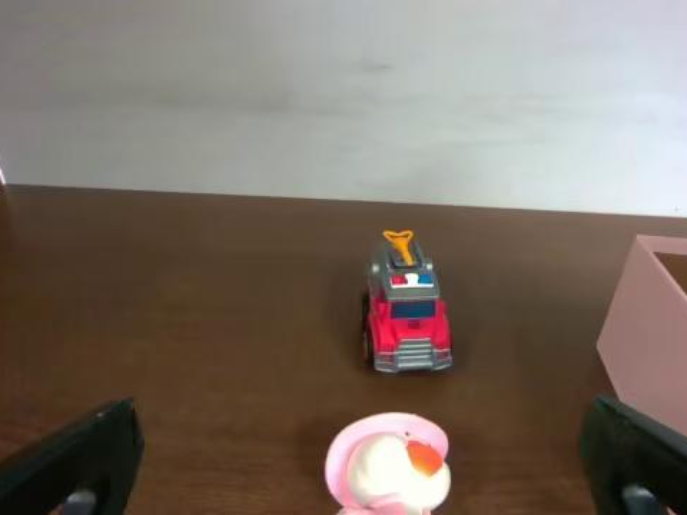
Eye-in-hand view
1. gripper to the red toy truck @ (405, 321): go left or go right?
right
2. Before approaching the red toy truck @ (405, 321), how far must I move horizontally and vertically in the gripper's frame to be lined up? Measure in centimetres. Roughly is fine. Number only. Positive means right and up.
3, -12
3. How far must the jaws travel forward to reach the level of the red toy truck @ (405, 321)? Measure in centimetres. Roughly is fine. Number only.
21
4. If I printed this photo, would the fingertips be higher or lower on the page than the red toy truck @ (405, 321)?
lower
